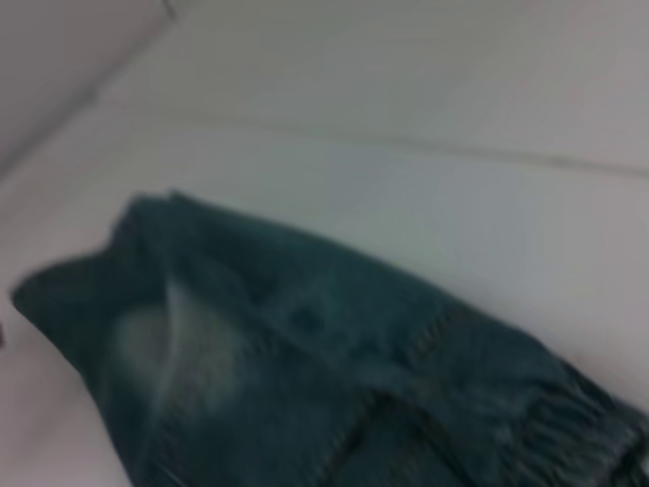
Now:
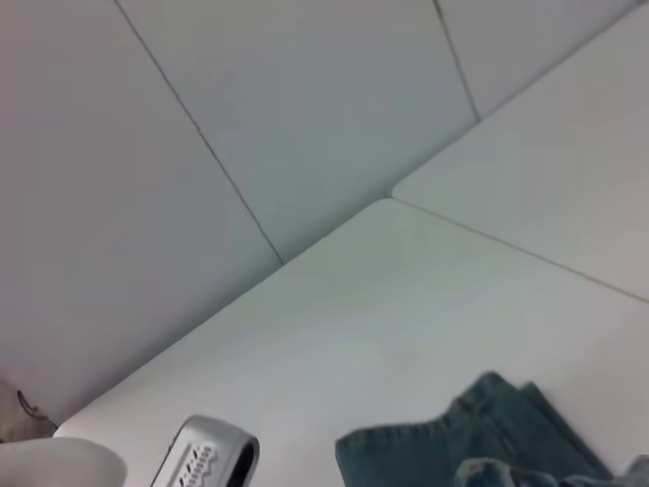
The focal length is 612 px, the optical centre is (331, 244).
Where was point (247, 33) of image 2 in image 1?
out of view
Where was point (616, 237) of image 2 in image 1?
[291, 93]
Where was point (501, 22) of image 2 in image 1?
out of view
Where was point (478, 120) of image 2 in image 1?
[170, 17]
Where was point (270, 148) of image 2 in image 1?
out of view
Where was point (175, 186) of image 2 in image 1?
out of view
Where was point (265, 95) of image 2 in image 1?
out of view
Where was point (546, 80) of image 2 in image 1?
out of view
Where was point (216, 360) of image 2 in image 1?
out of view
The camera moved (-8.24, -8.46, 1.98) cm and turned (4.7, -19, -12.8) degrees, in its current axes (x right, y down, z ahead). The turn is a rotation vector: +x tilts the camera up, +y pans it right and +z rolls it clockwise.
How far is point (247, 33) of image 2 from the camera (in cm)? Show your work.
Match in image 1: out of view, so can't triangulate
Depth by eye ≈ 80.9 cm
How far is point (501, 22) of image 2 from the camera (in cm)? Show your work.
Match in image 1: out of view, so can't triangulate
Depth by eye ≈ 96.0 cm
